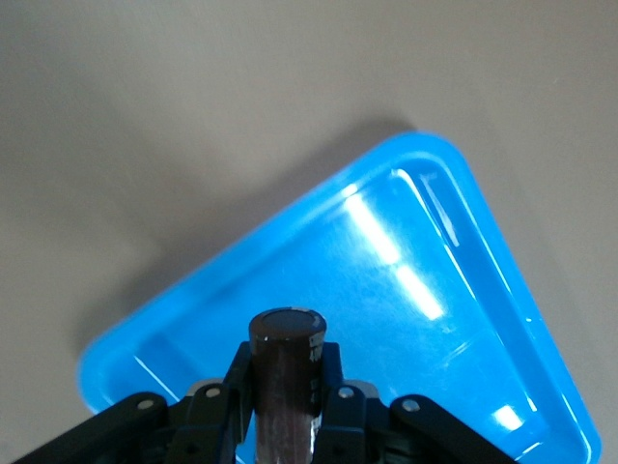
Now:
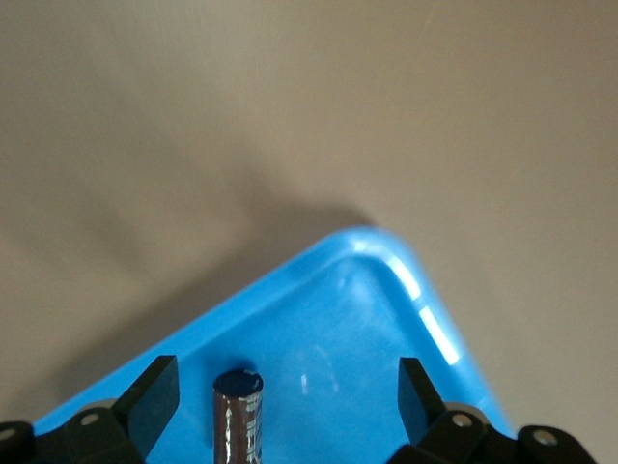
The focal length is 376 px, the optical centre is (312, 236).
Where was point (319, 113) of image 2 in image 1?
[371, 21]
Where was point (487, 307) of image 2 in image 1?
[525, 216]
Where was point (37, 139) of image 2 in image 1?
[95, 50]
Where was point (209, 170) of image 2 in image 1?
[265, 81]
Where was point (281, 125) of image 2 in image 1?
[335, 33]
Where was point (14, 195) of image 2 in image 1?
[75, 109]
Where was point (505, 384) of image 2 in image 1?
[539, 290]
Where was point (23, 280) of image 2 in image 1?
[88, 197]
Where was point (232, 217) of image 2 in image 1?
[288, 128]
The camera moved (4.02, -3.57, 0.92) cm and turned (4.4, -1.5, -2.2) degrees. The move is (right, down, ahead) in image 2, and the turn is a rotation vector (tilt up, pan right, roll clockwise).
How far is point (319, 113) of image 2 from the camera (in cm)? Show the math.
Same point in image 1: (371, 21)
Lens distortion: small
Without the rotation = (371, 21) rotated by (-4.4, 1.5, 2.2) degrees = (386, 59)
Disparity in x = 386 - 319 = 67 px
Pixels from centre = 386 - 312 = 74 px
Depth = (focal length · move right - pixels from centre · move ahead) / disparity = (376 · 4.02 - 74 · 0.92) / 67 = (1511.52 - 68.08) / 67 = 1443.44 / 67 = 21.5 cm
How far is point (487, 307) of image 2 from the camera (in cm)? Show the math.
Same point in image 1: (525, 216)
Lens distortion: small
Without the rotation = (525, 216) rotated by (-4.4, 1.5, 2.2) degrees = (538, 253)
Disparity in y = 253 - 307 = -54 px
Pixels from centre = 253 - 236 = 17 px
Depth = (focal length · move down - pixels from centre · move ahead) / disparity = (376 · (-3.57) - 17 · 0.92) / (-54) = (-1342.32 - 15.64) / (-54) = -1357.96 / (-54) = 25.1 cm
